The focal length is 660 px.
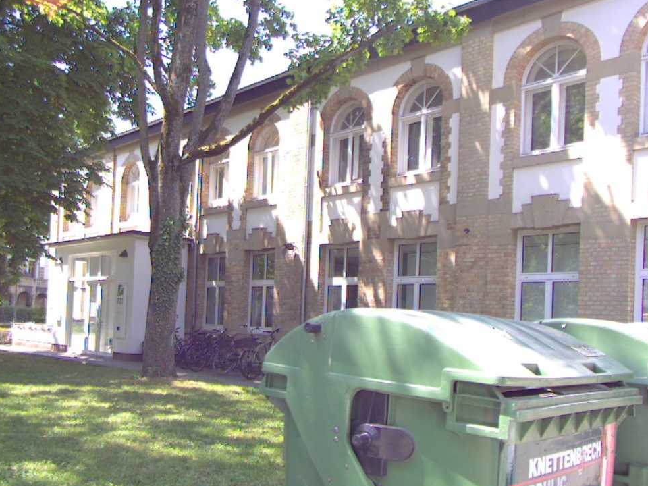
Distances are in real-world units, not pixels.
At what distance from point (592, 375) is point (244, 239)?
16478 mm

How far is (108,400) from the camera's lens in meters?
8.49

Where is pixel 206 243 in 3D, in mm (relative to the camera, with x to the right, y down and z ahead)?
(-3567, -11, 19999)

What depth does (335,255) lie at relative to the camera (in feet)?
62.5

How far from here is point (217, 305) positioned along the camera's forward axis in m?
20.1

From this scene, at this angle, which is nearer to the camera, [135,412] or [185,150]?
[135,412]

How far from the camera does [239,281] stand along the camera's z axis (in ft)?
62.3

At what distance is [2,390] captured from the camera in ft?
28.4

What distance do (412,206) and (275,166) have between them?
4.71m

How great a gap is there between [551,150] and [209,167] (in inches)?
427

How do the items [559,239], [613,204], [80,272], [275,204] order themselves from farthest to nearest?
1. [80,272]
2. [275,204]
3. [559,239]
4. [613,204]

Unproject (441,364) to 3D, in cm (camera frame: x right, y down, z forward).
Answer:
(37, 37, 218)

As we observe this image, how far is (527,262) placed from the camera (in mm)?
14243

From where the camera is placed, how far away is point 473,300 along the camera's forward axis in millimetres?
14013

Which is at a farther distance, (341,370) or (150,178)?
(150,178)

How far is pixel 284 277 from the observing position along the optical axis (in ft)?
57.9

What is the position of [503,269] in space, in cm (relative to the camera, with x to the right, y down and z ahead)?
(345, 53, 1380)

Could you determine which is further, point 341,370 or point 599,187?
point 599,187

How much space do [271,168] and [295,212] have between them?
86.7 inches

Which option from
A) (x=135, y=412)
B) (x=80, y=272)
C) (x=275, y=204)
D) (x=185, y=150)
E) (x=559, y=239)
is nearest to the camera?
(x=135, y=412)

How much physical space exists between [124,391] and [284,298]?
27.8ft

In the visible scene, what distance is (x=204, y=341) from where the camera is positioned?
17409mm

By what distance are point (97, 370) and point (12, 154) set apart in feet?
17.2
